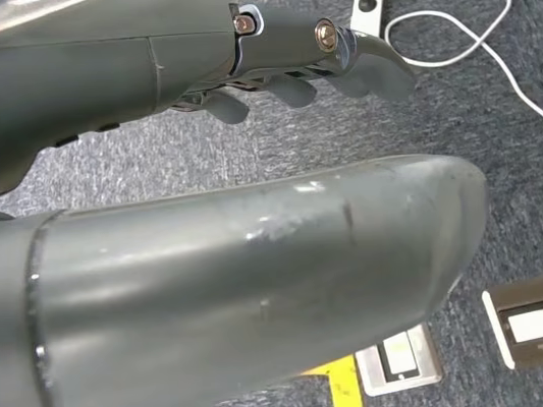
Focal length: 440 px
Q1. Out of the spot at [194, 178] and the spot at [491, 340], which is closer in?
A1. the spot at [491, 340]

Q2. Out of the spot at [523, 373] and the spot at [505, 58], which is closer in?
A2. the spot at [523, 373]

Q3. Out of the spot at [308, 396] and the spot at [388, 118], which is closer in?
A3. the spot at [308, 396]

